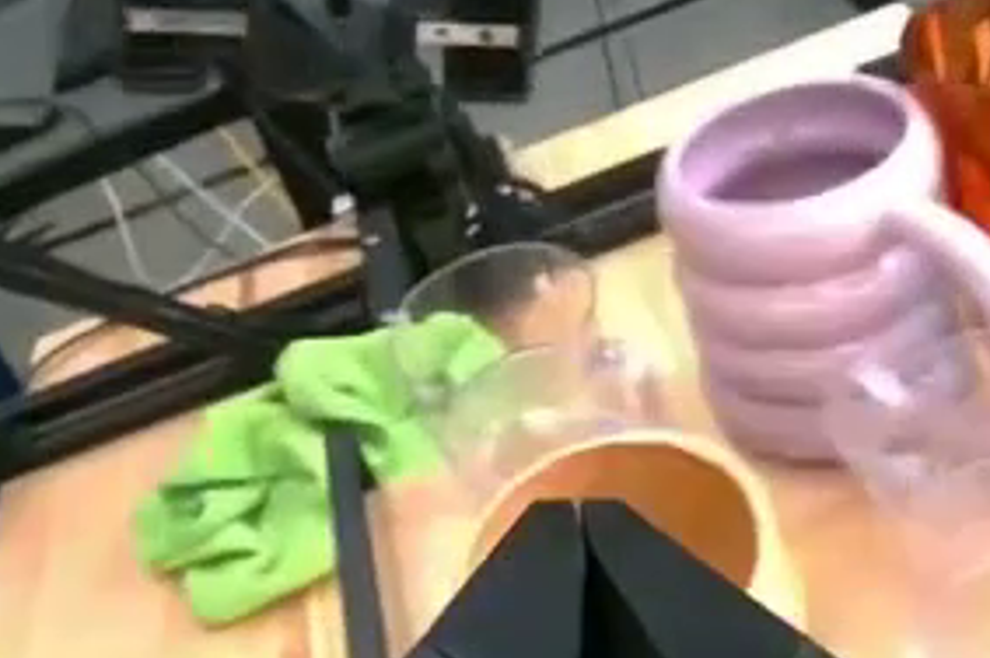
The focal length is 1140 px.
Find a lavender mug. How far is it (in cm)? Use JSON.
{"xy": [827, 250], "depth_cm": 32.3}
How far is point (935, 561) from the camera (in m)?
0.298
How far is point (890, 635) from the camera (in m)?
0.327
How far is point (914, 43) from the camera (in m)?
0.362
